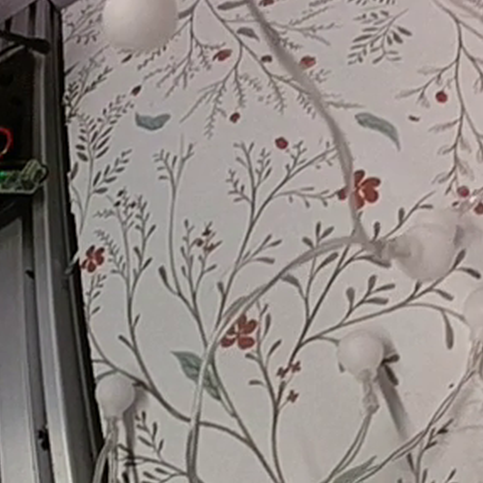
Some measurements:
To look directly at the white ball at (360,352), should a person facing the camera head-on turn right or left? left
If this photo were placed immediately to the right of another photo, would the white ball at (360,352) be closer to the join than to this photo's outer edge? no
